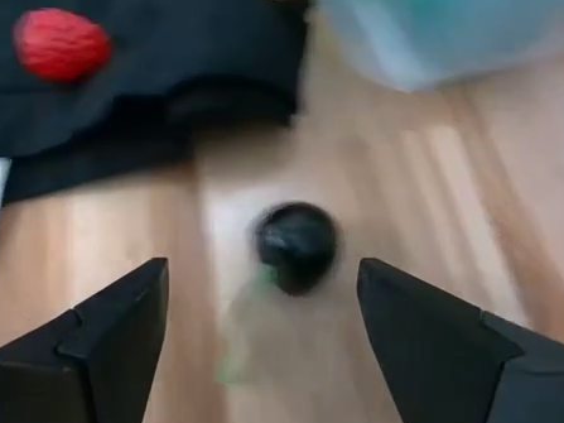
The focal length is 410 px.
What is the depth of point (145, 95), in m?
0.114
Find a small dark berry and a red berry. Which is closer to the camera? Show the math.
Small dark berry: pixel (297, 243), depth: about 11.0 cm
Red berry: pixel (61, 43), depth: about 13.4 cm
Comparison: 11.0 < 13.4
Closer: small dark berry
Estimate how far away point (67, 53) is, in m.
0.135
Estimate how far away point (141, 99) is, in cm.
11.7
